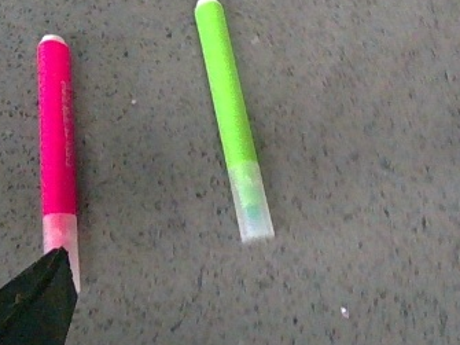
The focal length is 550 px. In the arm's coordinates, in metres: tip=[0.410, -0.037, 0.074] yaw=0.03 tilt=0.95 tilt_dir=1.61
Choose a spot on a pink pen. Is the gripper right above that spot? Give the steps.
Pink pen: pixel (56, 138)
Going straight down, the gripper lands at: (261, 338)
Error right in the picture ≈ -0.097 m
Error up in the picture ≈ 0.087 m
Picture right, in the arm's axes = (cos(yaw), sin(yaw)) = (cos(0.03), sin(0.03)) = (1.000, 0.030)
Picture up, in the arm's axes = (-sin(yaw), cos(yaw)) = (-0.030, 1.000)
Move = error right * picture right + error up * picture up = -0.097 * (1.000, 0.030) + 0.087 * (-0.030, 1.000) = (-0.100, 0.084) m
Goal = tip + move = (0.410, -0.037) + (-0.100, 0.084) = (0.310, 0.047) m
Length of the move = sqrt((-0.100)^2 + 0.084^2) = 0.131 m
Lined up (within 0.02 m)? 0.131 >= 0.02, so no
